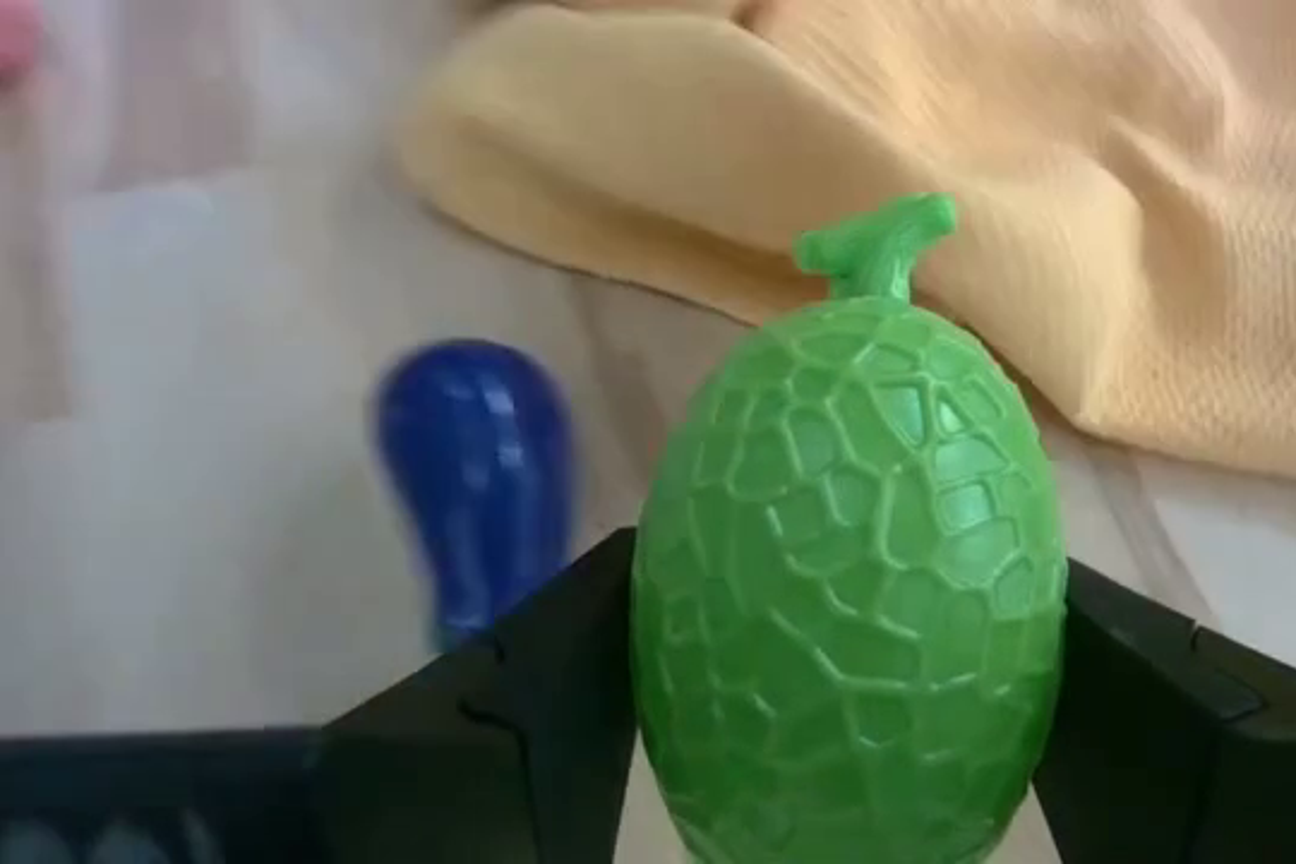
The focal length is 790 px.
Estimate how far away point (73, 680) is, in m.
0.143
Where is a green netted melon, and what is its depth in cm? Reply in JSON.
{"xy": [848, 603], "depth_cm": 7.4}
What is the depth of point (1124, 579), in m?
0.188
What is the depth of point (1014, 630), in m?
0.077
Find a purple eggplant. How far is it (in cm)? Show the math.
Pixel: (478, 483)
Edge pixels: (406, 507), (571, 456)
Size in pixels = √((571 - 406)² + (507 - 456)²) = 173 px
Real size ≈ 3.1 cm
Distance = focal length × real size / size in pixels = 790 × 3.1 / 173 = 14.2 cm
